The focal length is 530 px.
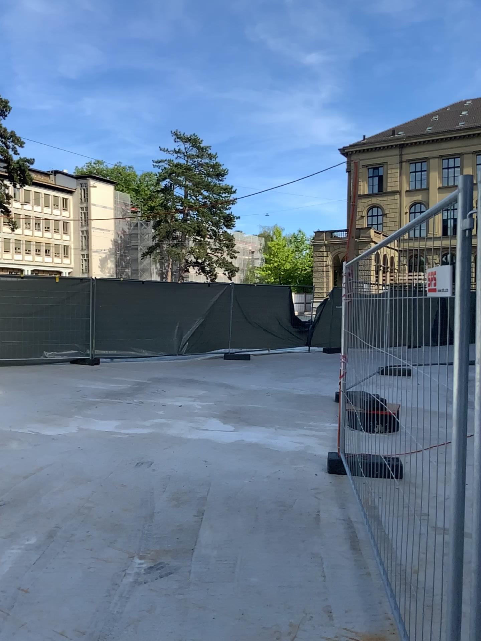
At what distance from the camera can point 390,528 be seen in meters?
3.69

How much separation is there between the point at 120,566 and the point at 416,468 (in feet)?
6.13

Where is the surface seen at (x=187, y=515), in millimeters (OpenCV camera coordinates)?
(-380, 1492, 3920)

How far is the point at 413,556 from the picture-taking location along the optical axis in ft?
10.6

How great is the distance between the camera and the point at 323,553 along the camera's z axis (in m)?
3.37

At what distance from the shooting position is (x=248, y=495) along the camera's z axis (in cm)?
436

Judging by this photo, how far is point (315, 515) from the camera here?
3951mm

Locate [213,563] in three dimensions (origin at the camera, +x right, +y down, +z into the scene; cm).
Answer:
(-16, 152, 323)

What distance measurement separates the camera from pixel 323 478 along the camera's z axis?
4.80 meters

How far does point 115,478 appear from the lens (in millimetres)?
4605

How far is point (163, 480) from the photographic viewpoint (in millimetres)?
4609

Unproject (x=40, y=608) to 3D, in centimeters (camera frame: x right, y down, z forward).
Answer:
(-103, 152, 274)

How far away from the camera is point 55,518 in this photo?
3824 millimetres

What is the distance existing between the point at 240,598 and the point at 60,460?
8.82 ft
